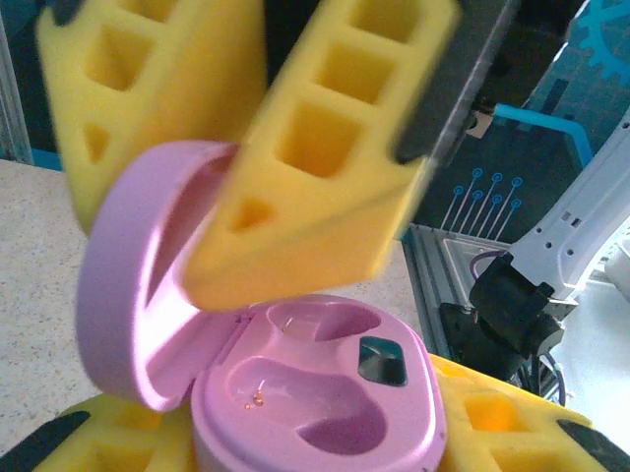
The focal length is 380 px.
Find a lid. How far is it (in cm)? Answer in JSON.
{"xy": [125, 351], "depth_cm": 4.9}
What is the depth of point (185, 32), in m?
0.06
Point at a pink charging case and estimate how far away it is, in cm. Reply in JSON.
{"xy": [313, 383], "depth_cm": 6.5}
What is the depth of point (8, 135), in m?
0.65
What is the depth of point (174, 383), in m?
0.06
